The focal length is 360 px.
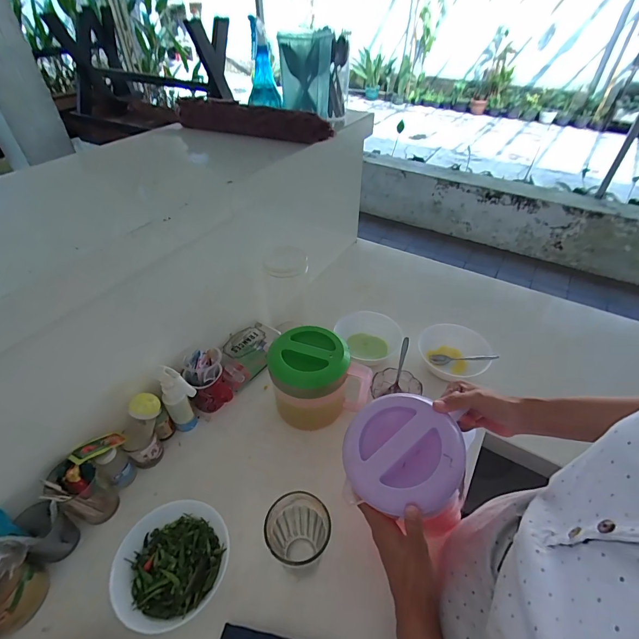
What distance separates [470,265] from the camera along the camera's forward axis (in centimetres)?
238.9

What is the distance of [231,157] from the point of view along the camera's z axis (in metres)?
0.831

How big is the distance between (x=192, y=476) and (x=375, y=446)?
0.349m

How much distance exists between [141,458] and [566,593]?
1.869 ft

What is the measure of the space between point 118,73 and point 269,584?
2.792m

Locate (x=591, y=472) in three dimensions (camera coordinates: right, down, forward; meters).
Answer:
(0.199, 0.112, 0.263)

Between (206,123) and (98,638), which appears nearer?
(98,638)

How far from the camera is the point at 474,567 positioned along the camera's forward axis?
1.103ft

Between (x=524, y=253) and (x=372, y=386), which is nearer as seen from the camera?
(x=372, y=386)

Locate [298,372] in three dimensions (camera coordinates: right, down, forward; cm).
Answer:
(-3.4, 8.3, 57.1)

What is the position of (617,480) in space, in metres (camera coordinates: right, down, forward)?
(0.196, 0.106, 0.236)

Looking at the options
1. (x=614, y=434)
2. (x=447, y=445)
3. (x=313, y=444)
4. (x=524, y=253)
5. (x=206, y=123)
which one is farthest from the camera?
(x=524, y=253)

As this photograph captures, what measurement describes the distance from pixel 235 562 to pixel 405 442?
0.310 meters

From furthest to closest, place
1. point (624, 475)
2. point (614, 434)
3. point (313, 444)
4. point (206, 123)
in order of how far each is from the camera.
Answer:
point (206, 123) → point (313, 444) → point (614, 434) → point (624, 475)

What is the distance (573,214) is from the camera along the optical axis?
2086mm

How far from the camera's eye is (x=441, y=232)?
2503 millimetres

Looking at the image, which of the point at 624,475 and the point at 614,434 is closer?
the point at 624,475

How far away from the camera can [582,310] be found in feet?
3.169

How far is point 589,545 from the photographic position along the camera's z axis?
226 mm

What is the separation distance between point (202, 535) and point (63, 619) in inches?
7.26

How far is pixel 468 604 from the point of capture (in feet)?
1.049

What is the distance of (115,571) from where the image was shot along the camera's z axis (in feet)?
1.507

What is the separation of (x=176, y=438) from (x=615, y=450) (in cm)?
61.7
